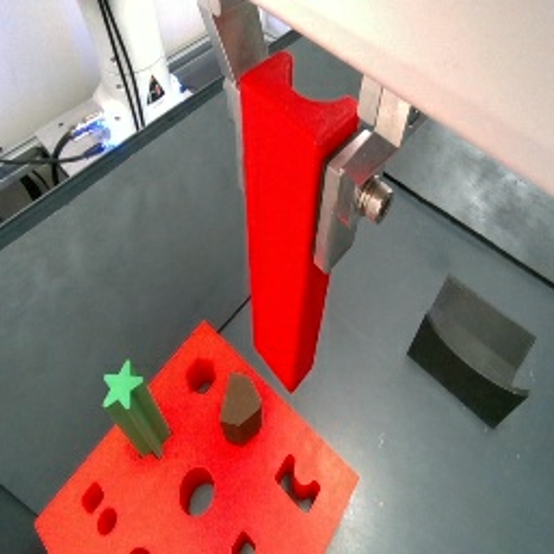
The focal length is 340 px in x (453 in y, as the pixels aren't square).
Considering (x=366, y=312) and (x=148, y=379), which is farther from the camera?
(x=366, y=312)

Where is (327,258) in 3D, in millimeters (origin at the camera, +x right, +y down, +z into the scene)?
(24, -7, 142)

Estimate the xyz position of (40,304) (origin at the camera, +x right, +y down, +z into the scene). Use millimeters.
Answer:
(-247, 20, 360)

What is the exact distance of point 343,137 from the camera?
12.1 cm

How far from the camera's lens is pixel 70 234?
377mm

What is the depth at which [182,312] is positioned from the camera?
1.473 feet

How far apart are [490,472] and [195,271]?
1.325 ft

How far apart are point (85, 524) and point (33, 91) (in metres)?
0.640

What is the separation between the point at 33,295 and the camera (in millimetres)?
356

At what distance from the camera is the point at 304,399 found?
0.436 meters

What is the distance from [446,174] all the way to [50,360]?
2.021 feet

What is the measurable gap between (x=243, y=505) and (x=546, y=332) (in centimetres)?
45.8

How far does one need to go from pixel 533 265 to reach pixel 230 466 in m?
0.506

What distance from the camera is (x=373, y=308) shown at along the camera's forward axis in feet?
1.641

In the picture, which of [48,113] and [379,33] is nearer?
[379,33]

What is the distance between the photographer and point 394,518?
37.1 cm

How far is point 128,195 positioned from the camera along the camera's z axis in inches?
16.18

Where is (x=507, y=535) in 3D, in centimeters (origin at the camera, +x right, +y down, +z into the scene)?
(25.5, 20.7, 36.2)

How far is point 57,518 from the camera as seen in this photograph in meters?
0.329

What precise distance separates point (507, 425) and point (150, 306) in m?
0.459

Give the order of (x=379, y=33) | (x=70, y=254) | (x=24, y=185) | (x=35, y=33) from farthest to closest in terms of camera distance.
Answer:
(x=24, y=185)
(x=35, y=33)
(x=70, y=254)
(x=379, y=33)

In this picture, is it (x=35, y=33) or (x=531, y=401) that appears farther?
(x=35, y=33)

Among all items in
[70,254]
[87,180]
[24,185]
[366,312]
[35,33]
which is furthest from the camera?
[24,185]
